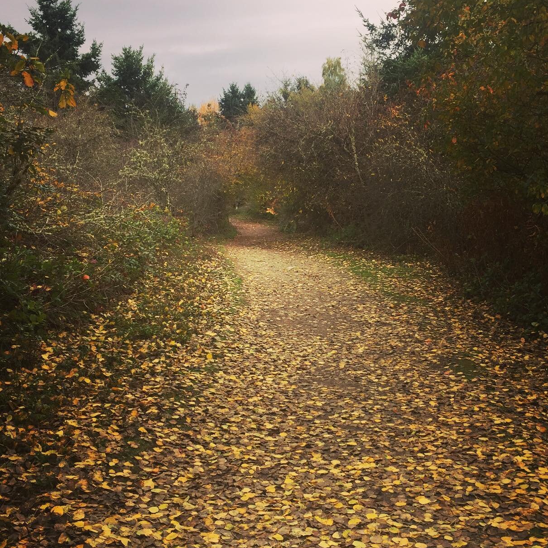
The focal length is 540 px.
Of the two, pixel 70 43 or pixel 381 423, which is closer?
pixel 381 423

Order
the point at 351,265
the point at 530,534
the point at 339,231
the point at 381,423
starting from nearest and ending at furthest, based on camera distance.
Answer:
the point at 530,534 → the point at 381,423 → the point at 351,265 → the point at 339,231

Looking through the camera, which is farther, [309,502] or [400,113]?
[400,113]

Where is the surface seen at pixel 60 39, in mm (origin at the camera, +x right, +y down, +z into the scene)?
(-10615, -11659, 27329)

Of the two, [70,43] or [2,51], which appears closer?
[2,51]

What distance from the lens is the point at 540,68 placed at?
7881 millimetres

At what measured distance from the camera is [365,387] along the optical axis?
7444 millimetres

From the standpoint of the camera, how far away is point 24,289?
268 inches

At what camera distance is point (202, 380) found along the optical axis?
7.49m

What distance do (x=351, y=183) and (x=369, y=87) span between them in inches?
150

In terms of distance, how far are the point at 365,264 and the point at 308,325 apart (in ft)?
23.0

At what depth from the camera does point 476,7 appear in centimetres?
702

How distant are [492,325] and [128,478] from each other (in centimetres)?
723

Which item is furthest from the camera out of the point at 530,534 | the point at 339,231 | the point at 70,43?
the point at 70,43

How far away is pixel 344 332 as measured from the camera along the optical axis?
1000cm

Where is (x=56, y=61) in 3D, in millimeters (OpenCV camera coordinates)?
(-10938, -10669, 27611)

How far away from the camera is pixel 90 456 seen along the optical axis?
203 inches

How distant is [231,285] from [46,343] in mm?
6786

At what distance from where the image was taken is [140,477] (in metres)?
5.08

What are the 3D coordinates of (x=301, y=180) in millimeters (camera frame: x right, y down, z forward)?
(1163, -3938, 22642)

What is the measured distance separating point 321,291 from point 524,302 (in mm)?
5126

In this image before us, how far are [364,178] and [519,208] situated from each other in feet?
32.6

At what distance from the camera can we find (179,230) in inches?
750
